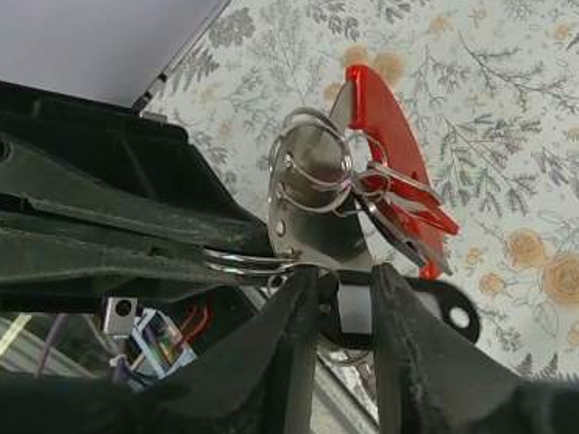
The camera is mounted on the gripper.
What depth does the camera see the point at (411, 316) at?
1) 4.1 inches
2) 2.7 inches
Answer: 1
Roughly how far is the point at (291, 403) from the point at (528, 53) in the actual scene?
1) 4.0 inches
2) 19.5 inches
3) 11.5 inches
4) 6.8 inches
Answer: 2
Where along the depth axis is the point at (291, 403), counting from the camera?
1) 5.2 inches
2) 3.3 inches
3) 8.2 inches
4) 12.9 inches
Answer: 2
14 inches: is the point at (239, 77) farther than that from the camera?
1) Yes
2) No
Answer: 1
Tell me the distance from the viewpoint to the point at (479, 377).
1) 4.8 inches
2) 3.1 inches
Answer: 2
